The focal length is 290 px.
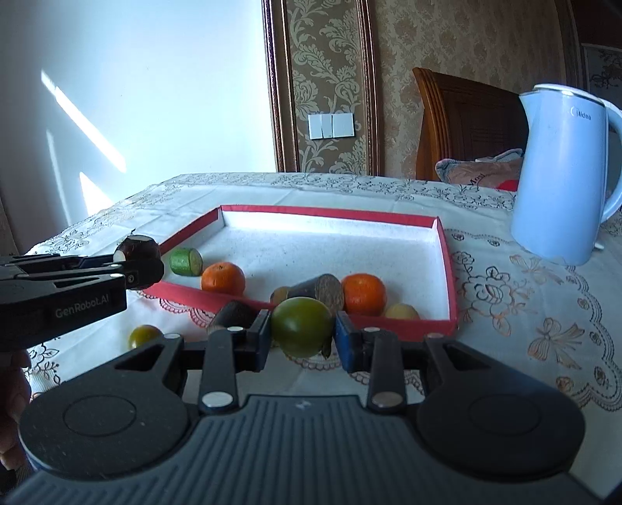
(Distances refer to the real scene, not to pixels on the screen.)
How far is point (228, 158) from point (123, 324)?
83.5 centimetres

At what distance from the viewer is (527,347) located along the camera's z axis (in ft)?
0.58

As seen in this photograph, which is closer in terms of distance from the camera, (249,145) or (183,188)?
(183,188)

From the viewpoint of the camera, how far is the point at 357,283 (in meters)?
0.23

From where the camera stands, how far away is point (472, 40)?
1053mm

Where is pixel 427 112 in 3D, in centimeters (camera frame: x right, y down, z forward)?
(52.9, -56.2, 105.2)

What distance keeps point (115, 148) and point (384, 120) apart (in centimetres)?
106.6

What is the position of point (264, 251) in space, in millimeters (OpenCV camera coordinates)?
(-47, 7, 364)

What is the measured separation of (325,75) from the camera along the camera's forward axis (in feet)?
2.98

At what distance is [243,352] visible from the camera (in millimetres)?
92

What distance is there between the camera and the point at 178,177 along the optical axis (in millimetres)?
852

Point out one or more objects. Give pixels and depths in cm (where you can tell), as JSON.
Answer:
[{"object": "light blue kettle", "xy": [564, 171]}, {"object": "green round fruit", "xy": [301, 326], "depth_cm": 12.8}, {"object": "small green fruit", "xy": [144, 336]}, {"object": "small yellow fruit", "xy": [402, 311], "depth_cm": 21.0}, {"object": "wooden chair", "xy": [467, 128], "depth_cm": 110.1}]

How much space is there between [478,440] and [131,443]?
0.216ft

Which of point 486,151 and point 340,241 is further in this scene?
point 486,151

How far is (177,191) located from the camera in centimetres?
68.1

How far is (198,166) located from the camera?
0.97 metres

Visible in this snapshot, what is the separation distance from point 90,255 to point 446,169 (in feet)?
3.96

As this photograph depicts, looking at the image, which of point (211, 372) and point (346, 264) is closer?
point (211, 372)
